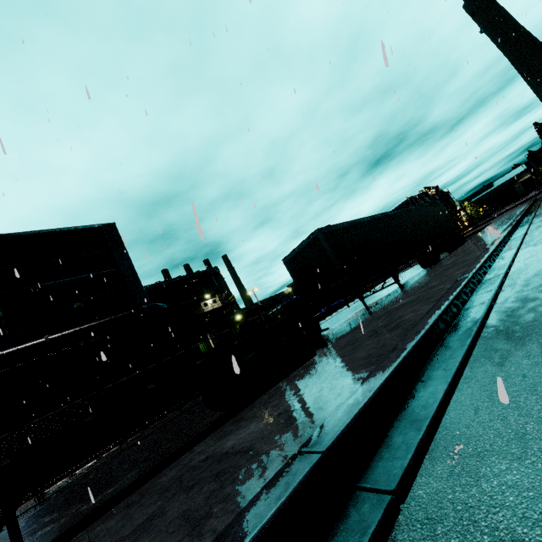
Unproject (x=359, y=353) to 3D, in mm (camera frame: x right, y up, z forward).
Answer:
(1293, -1207, 3961)

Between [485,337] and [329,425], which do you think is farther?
[485,337]

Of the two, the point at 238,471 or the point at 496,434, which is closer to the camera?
the point at 496,434

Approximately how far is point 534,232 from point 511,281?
532cm

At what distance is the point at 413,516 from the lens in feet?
4.47

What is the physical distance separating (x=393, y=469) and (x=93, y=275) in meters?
22.9

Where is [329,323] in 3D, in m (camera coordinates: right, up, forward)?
(3.53, -3.17, 16.25)

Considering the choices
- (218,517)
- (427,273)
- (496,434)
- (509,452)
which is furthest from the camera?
(427,273)

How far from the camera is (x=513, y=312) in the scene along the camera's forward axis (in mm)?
3129

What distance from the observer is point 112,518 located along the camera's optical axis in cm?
283

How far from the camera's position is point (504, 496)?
1.22 meters

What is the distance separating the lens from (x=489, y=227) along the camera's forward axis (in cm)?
1797

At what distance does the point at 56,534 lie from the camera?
5.16m

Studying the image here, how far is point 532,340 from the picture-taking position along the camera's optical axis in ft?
7.72

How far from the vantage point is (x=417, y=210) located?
56.9 feet

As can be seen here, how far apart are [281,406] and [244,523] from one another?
2032 mm

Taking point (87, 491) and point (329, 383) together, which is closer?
point (329, 383)

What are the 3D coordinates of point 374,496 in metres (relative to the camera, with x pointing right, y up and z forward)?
(0.58, -1.26, 1.51)

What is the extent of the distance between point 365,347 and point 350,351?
0.35m

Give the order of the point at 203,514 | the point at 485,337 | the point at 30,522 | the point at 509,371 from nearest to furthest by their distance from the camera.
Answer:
the point at 203,514, the point at 509,371, the point at 485,337, the point at 30,522

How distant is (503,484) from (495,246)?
306 inches

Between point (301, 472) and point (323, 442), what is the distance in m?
0.29

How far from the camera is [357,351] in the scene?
13.5ft
